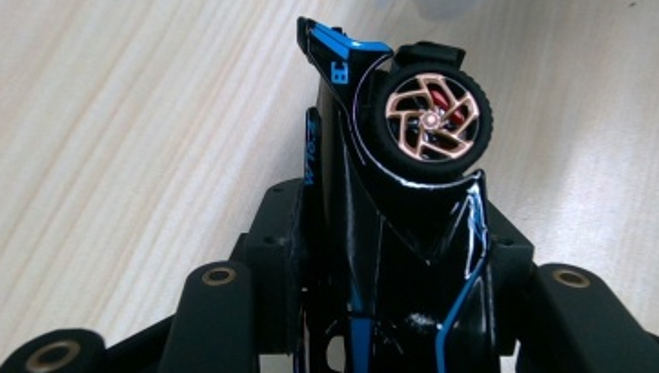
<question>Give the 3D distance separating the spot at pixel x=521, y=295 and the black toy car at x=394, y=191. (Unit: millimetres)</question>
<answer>31 millimetres.</answer>
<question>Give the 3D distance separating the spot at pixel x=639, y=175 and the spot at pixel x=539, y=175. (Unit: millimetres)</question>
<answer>31 millimetres.</answer>
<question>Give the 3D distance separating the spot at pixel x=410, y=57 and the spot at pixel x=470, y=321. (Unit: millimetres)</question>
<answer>50 millimetres.</answer>
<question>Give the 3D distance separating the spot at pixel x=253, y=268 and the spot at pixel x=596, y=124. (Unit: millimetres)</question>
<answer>126 millimetres.</answer>
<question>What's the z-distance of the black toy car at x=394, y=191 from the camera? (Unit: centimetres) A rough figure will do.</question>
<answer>7 centimetres.</answer>
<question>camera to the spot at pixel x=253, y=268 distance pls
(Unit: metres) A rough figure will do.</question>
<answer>0.07 metres.</answer>
